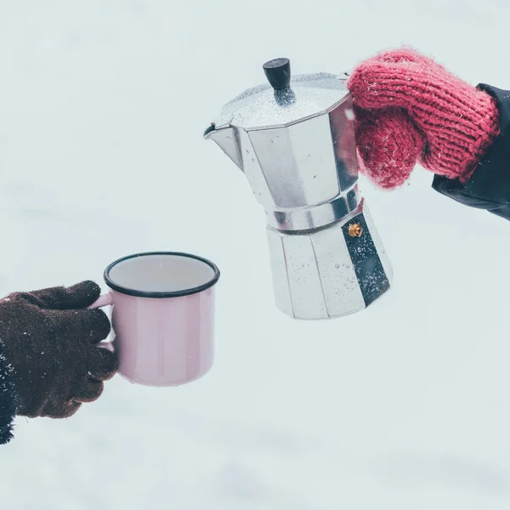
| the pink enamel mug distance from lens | 71 cm. |
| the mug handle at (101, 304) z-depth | 74 cm. |
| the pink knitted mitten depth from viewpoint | 69 cm. |
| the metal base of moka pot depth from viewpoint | 70 cm. |
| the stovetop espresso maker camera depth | 67 cm. |
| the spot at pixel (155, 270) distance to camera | 78 cm. |
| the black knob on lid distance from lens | 66 cm. |
